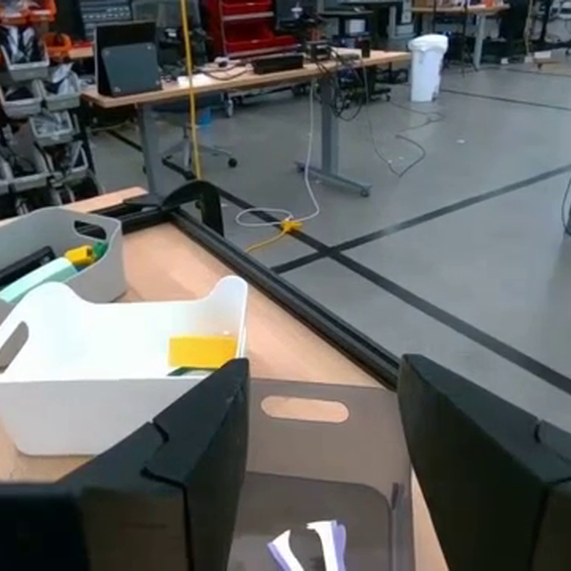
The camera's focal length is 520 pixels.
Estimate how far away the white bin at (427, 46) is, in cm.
477.6
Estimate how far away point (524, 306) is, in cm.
201.2
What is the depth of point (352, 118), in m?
4.781
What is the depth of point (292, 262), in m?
2.452
